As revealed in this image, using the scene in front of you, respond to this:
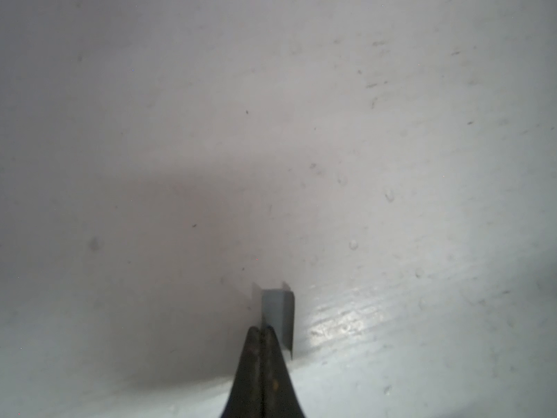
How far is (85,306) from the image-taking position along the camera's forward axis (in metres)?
0.09

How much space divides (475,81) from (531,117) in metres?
0.03

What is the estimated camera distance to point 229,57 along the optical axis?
0.279 feet

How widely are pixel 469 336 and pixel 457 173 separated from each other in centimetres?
6.5

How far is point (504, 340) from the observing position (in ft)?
0.36

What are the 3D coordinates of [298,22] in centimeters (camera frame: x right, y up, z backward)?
(0.7, 6.5, -8.8)

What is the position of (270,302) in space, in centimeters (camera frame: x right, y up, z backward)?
(-0.4, -3.5, -9.6)

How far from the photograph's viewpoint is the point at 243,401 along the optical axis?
61 millimetres

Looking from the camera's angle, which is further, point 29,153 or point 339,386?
point 339,386

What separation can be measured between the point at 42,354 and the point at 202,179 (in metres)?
0.09

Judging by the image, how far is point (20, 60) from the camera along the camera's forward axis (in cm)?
7.5

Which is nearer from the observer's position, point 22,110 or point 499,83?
point 22,110

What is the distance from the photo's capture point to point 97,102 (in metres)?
0.08

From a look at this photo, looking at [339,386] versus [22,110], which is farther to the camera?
[339,386]

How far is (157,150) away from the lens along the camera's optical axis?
0.277 feet

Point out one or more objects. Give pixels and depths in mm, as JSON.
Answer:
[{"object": "desk", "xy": [107, 145], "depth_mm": 82}, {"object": "little grey staple strip", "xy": [276, 311], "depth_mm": 97}]

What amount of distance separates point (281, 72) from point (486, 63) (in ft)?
0.27

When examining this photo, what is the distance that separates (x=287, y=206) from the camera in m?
0.09
